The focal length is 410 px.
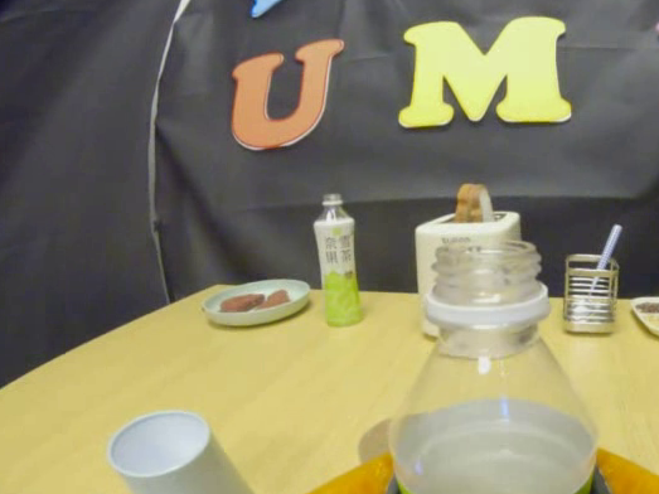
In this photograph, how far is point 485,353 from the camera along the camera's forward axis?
8.4cm

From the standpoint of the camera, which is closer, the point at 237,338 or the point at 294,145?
the point at 237,338

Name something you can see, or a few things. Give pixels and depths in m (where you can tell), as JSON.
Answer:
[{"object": "white box", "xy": [464, 236]}, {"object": "plate", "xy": [257, 301]}, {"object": "metal holder", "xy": [590, 294], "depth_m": 0.435}]

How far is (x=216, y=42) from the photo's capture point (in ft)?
3.362

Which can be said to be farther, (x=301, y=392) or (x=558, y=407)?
(x=301, y=392)

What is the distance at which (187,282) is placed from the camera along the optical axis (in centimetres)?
108.9

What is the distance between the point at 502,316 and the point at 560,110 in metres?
0.721

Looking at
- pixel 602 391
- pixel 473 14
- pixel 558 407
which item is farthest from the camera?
pixel 473 14

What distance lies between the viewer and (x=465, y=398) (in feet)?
0.274

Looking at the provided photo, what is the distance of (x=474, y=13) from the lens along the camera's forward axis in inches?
27.29

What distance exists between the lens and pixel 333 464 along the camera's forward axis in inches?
10.59

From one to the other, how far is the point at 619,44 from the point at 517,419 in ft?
2.770

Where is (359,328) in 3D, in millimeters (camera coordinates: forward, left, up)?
(580, -41, -133)

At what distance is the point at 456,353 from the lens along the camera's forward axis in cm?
8.9

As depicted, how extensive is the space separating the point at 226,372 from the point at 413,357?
0.235 metres

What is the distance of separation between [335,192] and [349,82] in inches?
10.91

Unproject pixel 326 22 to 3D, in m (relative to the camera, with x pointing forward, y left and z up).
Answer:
(0.854, 0.078, 0.621)

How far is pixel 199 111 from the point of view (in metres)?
1.031
